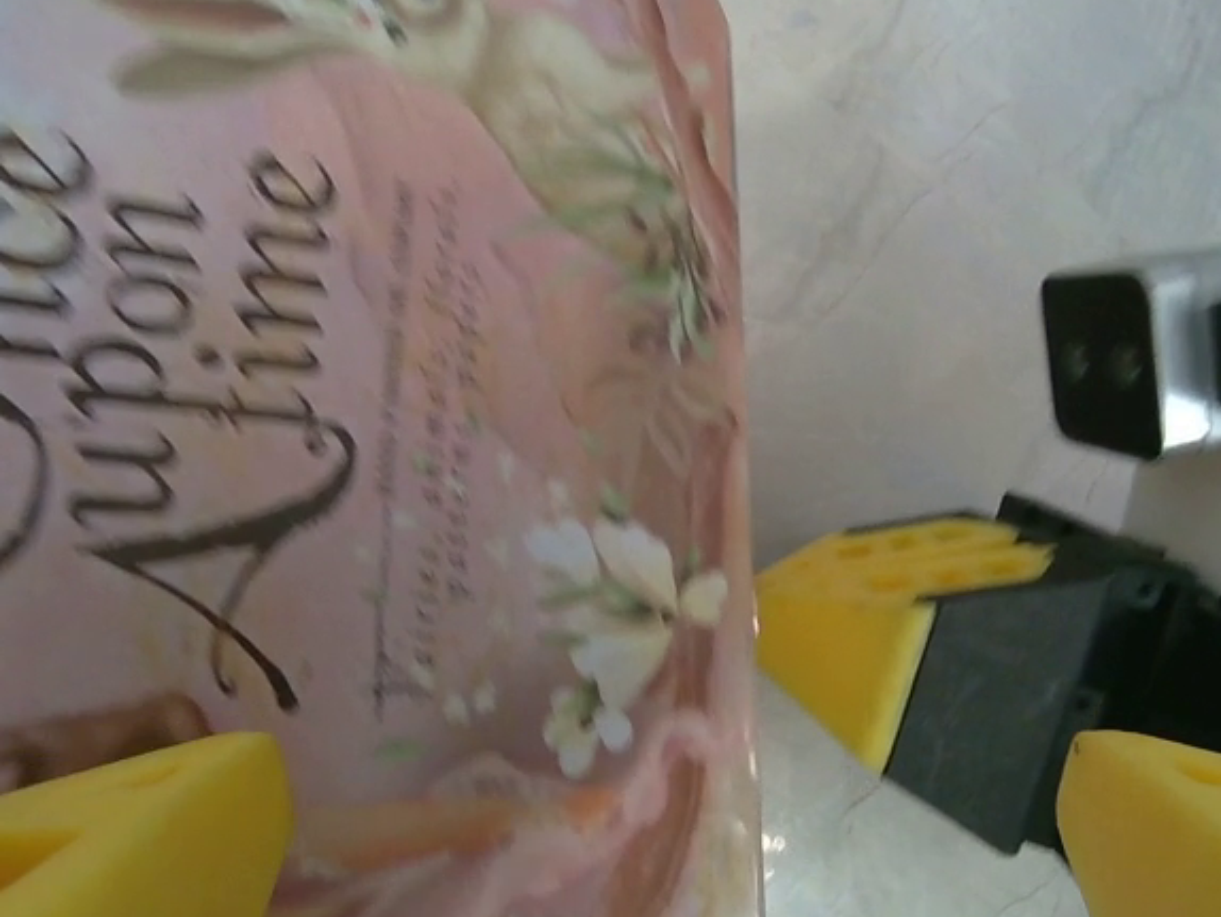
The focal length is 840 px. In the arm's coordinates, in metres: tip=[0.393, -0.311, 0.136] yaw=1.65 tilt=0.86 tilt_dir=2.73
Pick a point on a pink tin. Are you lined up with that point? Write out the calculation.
Pink tin: pixel (426, 481)
Spot straight below the gripper: (573, 762)
Error right in the picture: about -0.024 m
Error up in the picture: about 0.037 m
Picture right, in the arm's axes = (cos(yaw), sin(yaw)) = (cos(1.65), sin(1.65)) = (-0.079, 0.997)
Picture up, in the arm's axes = (-sin(yaw), cos(yaw)) = (-0.997, -0.079)
Move = error right * picture right + error up * picture up = -0.024 * (-0.079, 0.997) + 0.037 * (-0.997, -0.079) = (-0.035, -0.027) m
New position = tip + move = (0.393, -0.311) + (-0.035, -0.027) = (0.358, -0.338) m
Distance to move = sqrt((-0.035)^2 + (-0.027)^2) = 0.044 m
Lined up (within 0.02 m)? 0.044 >= 0.02, so no
